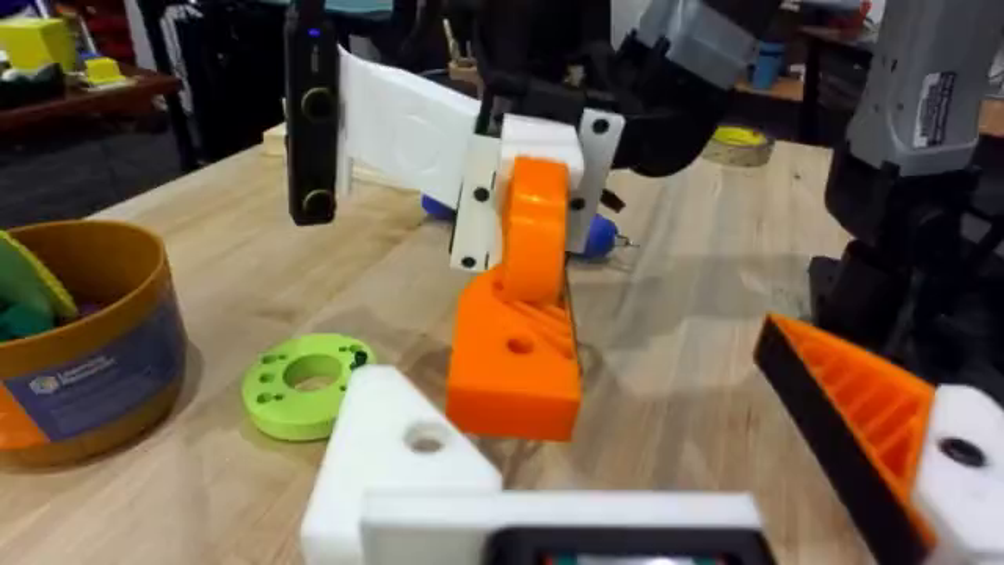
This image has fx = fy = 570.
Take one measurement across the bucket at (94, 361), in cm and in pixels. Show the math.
True span ≈ 15.4 cm
Opposite edges: (94, 220), (94, 455)
Span in the image = 455 − 220 = 235 px
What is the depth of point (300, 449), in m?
0.349
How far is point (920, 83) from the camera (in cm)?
33.9
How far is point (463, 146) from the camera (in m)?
0.284
